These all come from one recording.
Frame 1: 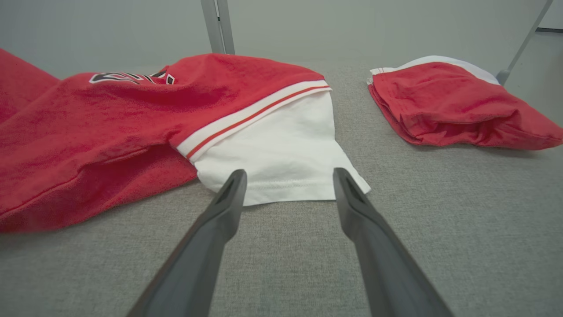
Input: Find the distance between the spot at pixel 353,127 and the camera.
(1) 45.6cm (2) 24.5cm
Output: 2
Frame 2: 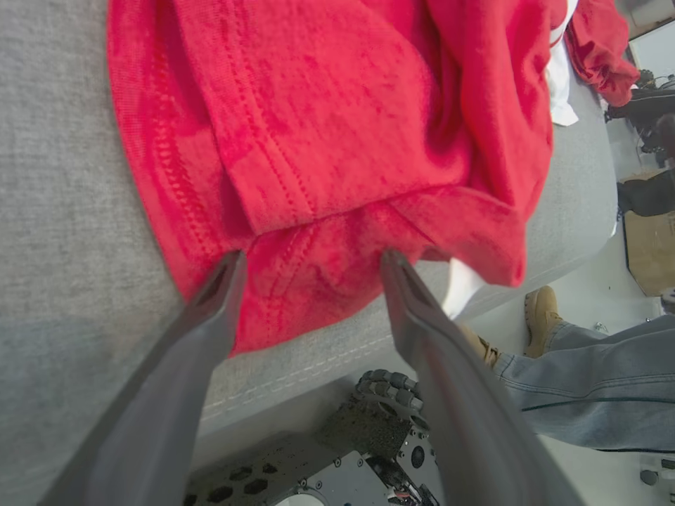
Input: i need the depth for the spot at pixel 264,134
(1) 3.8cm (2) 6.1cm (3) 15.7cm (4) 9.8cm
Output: 4
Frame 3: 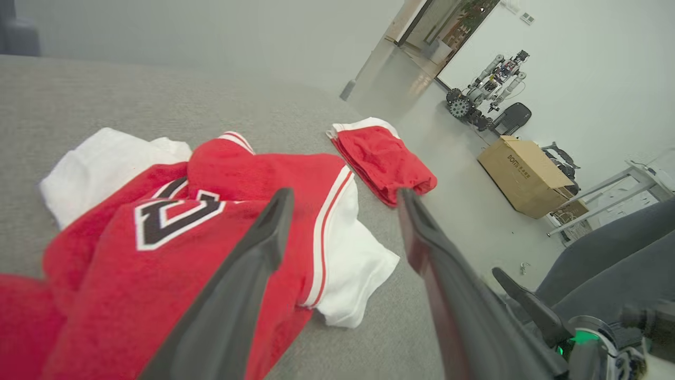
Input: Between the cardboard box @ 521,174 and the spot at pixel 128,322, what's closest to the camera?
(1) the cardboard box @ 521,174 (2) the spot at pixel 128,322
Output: 2
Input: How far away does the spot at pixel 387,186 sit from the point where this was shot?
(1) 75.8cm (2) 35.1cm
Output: 2
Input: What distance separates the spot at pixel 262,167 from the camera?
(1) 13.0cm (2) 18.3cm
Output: 2
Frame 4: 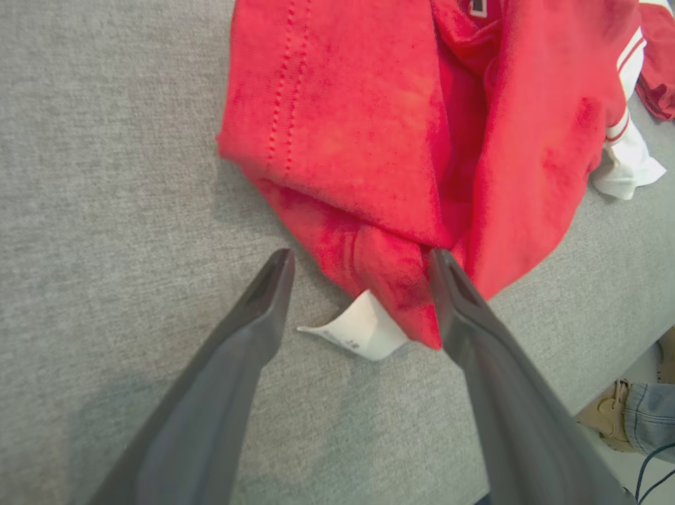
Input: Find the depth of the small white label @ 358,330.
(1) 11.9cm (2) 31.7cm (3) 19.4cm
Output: 1
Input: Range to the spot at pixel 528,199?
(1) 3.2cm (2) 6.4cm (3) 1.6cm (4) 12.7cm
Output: 4
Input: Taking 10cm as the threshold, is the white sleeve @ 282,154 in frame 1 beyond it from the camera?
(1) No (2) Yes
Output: 2
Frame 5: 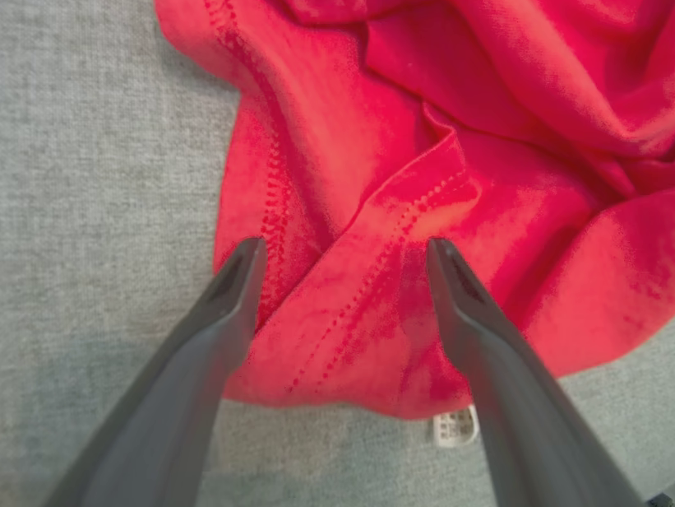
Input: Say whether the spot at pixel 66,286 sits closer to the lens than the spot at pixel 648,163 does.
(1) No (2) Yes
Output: 2
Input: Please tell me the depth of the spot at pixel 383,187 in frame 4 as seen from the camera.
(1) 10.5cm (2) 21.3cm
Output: 1
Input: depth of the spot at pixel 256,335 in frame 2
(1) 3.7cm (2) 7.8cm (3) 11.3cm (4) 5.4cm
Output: 3
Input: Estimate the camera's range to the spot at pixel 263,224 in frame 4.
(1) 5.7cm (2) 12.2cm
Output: 2
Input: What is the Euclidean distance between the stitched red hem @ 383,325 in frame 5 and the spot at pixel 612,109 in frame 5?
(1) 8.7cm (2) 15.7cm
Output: 1
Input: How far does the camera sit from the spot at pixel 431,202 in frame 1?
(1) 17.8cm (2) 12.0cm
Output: 1
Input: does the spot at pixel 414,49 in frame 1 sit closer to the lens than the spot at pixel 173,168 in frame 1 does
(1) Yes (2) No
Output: 2
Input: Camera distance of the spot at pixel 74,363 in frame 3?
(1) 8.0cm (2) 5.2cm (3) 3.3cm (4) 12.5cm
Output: 1
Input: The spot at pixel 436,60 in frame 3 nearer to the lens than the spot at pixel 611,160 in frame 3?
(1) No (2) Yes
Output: 1
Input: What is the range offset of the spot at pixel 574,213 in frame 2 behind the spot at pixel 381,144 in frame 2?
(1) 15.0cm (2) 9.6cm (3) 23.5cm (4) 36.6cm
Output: 3
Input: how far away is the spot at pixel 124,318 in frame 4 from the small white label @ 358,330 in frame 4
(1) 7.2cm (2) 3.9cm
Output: 1
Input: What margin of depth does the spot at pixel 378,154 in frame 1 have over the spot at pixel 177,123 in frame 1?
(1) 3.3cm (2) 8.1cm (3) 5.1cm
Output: 1
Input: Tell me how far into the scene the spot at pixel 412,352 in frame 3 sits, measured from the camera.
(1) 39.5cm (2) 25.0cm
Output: 2
